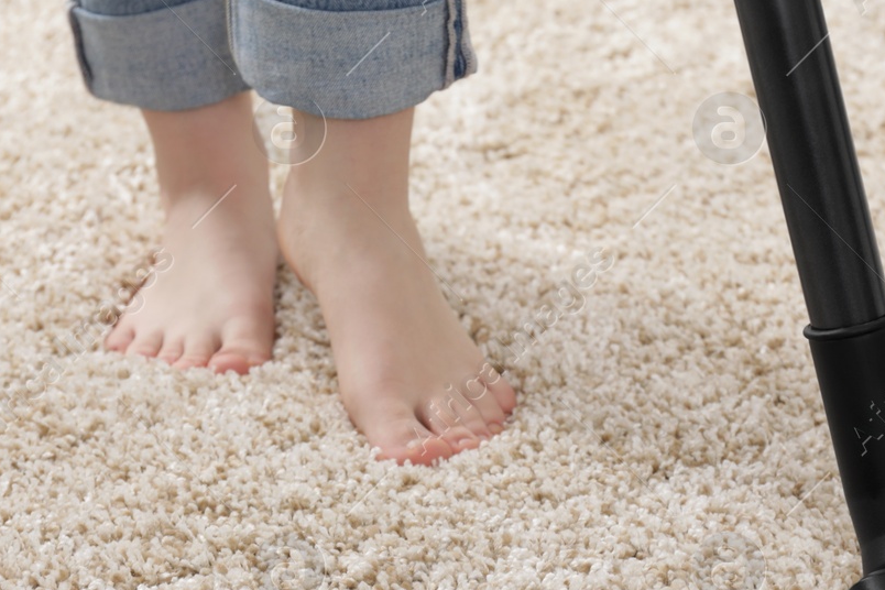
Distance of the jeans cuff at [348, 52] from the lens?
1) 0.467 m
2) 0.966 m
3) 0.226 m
2
